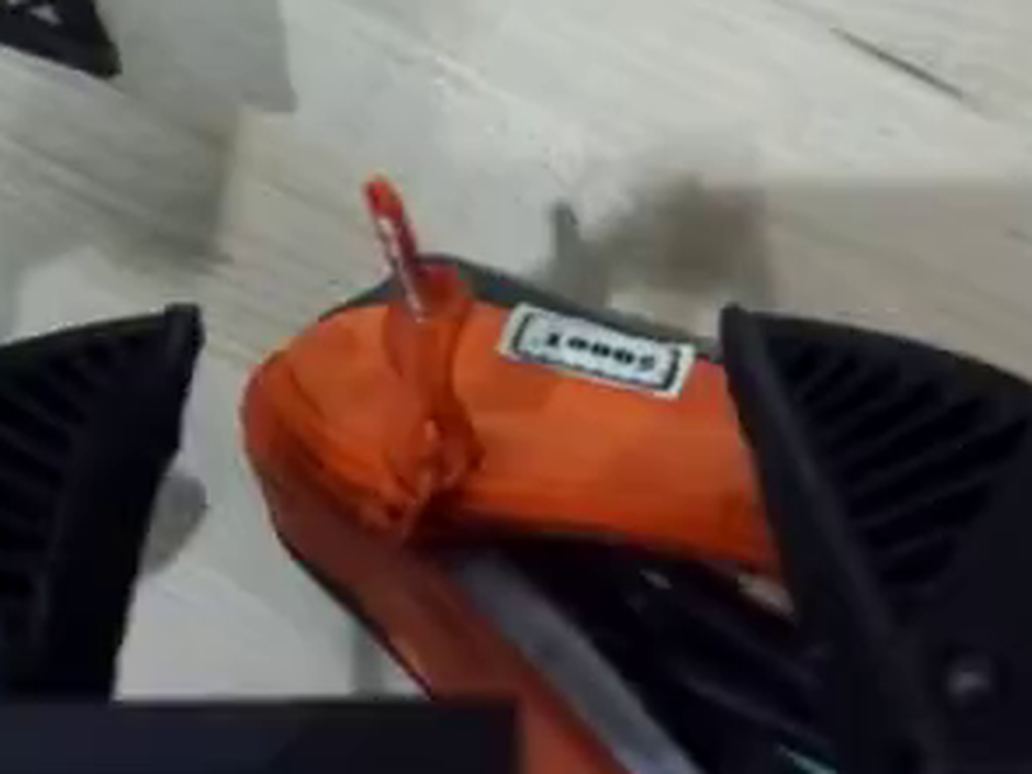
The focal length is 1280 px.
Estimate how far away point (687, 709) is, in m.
0.213
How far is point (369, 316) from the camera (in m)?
0.259
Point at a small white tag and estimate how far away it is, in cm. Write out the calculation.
Pixel: (550, 341)
Edges: (504, 328), (684, 373)
Size in pixels = √((684 − 504)² + (373 − 328)²) = 186 px
True size ≈ 3.6 cm
Depth = focal length × true size / size in pixels = 1280 × 3.6 / 186 = 24.8 cm
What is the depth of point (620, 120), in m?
0.298
